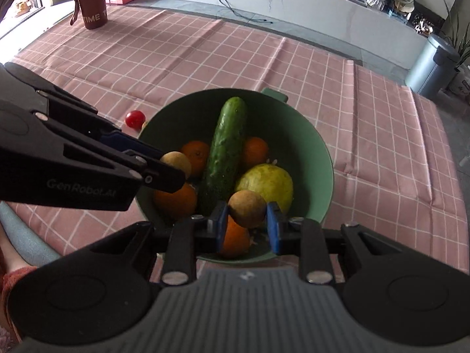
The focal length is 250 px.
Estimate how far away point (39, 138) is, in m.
0.068
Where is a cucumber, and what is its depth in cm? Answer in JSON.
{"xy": [218, 183], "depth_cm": 24.1}
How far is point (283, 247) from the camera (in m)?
0.092
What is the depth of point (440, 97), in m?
1.368
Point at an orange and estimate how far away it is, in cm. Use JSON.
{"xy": [196, 150], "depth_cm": 27.3}
